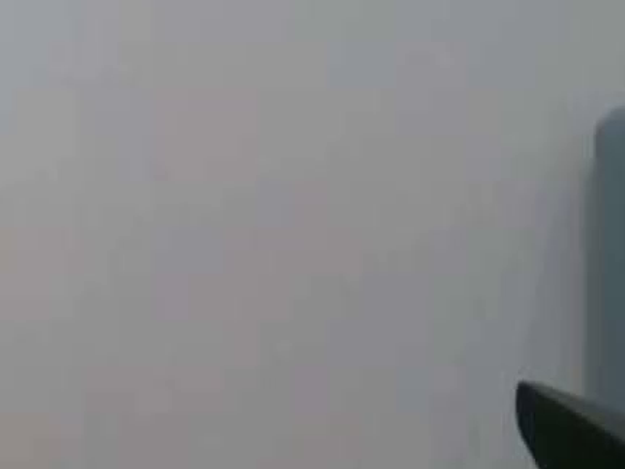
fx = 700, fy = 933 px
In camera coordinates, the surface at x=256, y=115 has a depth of 0.749 metres.
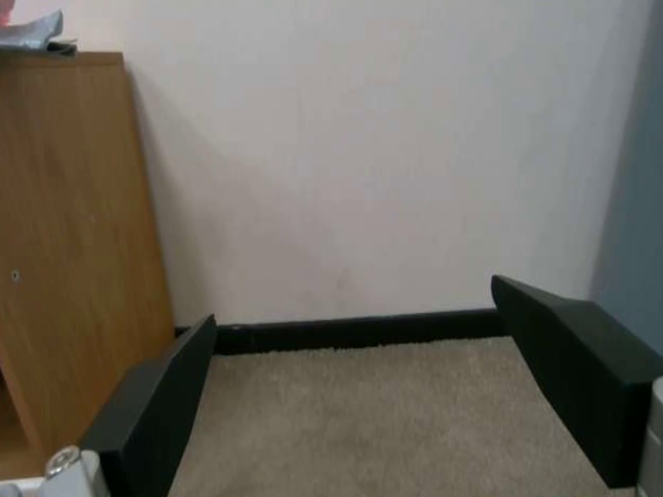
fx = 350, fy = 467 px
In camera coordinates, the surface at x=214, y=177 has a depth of 0.598 metres.
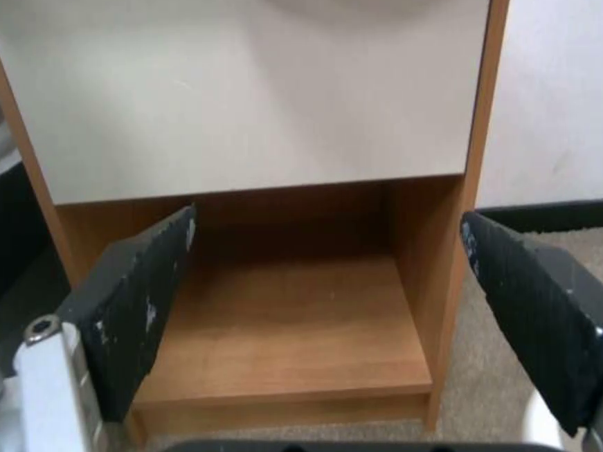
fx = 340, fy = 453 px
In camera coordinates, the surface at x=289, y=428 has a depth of 0.432 metres.
